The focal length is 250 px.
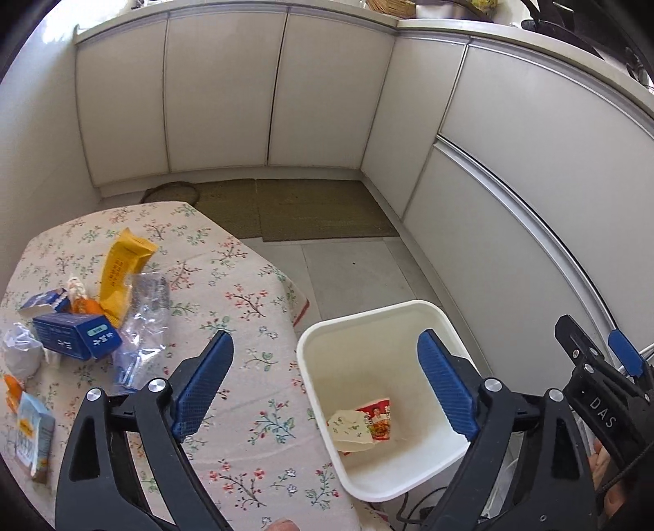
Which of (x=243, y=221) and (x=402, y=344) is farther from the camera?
(x=243, y=221)

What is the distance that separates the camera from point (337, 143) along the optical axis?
0.938 m

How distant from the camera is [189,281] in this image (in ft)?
1.004

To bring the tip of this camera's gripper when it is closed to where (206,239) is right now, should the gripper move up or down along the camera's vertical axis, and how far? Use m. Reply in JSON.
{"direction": "up", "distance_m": 0.079}

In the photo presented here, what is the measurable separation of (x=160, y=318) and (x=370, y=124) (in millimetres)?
991

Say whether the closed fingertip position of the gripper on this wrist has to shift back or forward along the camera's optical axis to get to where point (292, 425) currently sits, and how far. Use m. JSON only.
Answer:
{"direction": "forward", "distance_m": 0.078}

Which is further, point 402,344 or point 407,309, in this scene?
point 402,344

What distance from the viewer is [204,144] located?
0.781m

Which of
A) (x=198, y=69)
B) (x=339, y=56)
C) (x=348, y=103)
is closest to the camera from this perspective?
(x=198, y=69)

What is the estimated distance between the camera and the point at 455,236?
0.584 m

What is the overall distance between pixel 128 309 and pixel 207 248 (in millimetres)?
161

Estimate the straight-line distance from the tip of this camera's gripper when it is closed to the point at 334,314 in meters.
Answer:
0.509

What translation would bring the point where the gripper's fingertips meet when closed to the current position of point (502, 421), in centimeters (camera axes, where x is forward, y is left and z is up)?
(-8.2, -5.1, -1.0)

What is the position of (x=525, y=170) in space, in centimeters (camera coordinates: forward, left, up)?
(35.9, -39.5, 19.4)

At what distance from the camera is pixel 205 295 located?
0.296 m

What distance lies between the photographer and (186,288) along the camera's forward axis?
297 mm

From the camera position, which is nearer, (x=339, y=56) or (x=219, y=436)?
(x=219, y=436)

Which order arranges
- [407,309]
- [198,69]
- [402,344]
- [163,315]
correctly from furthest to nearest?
[198,69]
[402,344]
[407,309]
[163,315]

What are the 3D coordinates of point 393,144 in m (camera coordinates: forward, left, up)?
(0.793, -0.233, 0.433)

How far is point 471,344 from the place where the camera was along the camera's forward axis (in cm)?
56.2

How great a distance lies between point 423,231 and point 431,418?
0.522 meters

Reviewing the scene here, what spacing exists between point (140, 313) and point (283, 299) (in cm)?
18.8

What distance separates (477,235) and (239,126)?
33.06 inches

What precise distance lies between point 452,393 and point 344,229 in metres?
0.816

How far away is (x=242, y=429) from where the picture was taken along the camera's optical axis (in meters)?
0.200

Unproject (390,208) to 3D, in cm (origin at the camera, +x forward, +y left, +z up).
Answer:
(92.7, -24.4, 22.6)

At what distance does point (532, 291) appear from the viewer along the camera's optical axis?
37.3 cm
